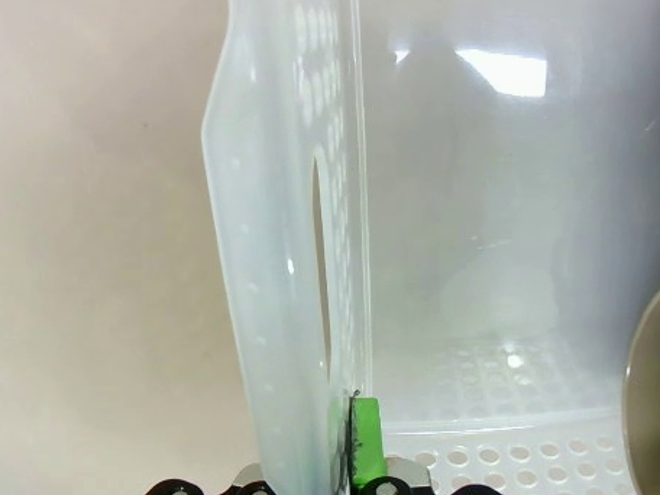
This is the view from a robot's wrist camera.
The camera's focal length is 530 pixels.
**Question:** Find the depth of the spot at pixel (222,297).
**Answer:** About 19.7 centimetres

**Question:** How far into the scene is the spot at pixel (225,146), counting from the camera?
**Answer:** About 7.1 centimetres

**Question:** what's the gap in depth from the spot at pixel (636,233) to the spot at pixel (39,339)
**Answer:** About 5.5 centimetres

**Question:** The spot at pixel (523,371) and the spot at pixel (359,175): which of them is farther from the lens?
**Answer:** The spot at pixel (523,371)

